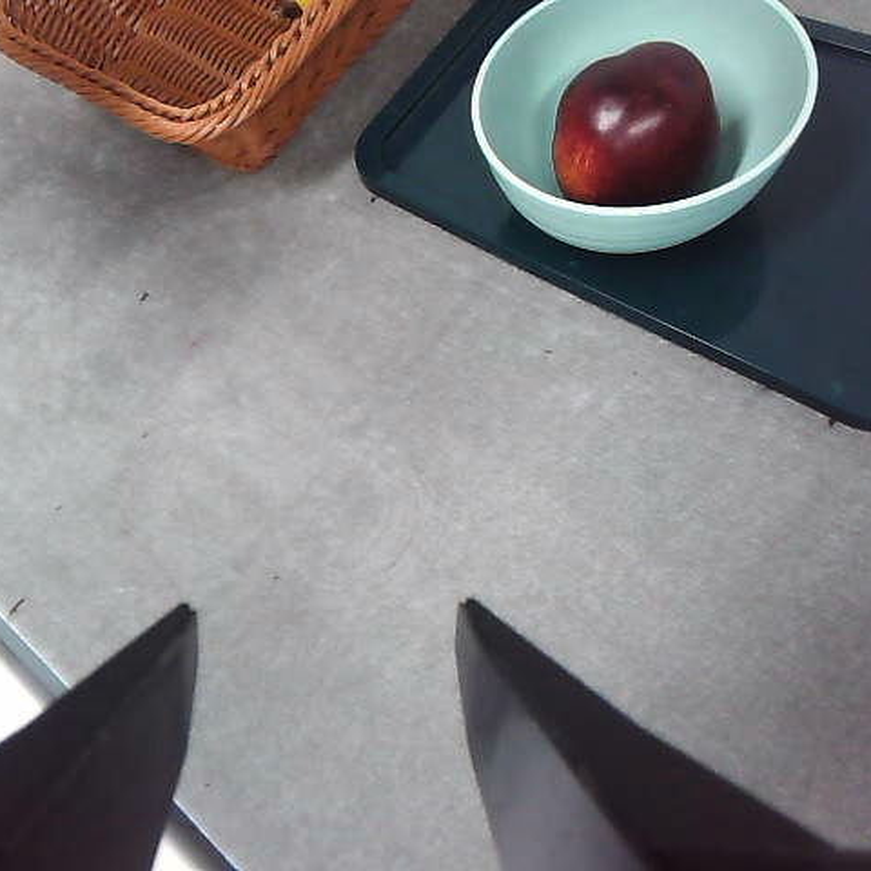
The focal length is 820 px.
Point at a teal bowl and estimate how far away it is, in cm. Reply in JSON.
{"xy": [645, 215], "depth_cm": 28.4}
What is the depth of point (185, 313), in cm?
39.5
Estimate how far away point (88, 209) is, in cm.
44.2
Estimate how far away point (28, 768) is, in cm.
7.9
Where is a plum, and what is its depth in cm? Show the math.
Pixel: (637, 120)
Endpoints: (556, 124), (717, 124)
Size in the image = 717 − 556 = 161 px
Physical size ≈ 5.8 cm
Depth = focal length × physical size ÷ size in the image = 820 × 5.8 ÷ 161 = 29.5 cm
